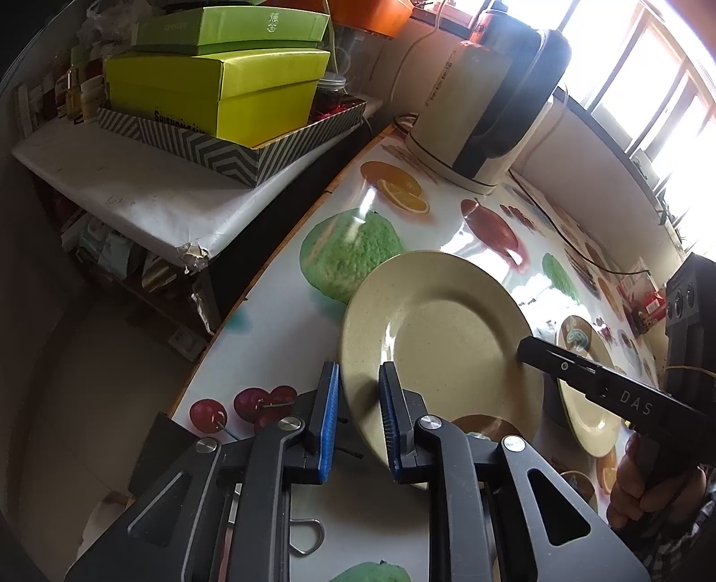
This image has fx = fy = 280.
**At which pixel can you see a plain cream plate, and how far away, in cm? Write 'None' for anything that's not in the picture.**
x=442, y=340, 15.5 cm

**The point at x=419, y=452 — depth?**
6.9 cm

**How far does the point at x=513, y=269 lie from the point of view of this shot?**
24.5 cm

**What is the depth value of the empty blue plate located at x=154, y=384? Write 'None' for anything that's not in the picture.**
None

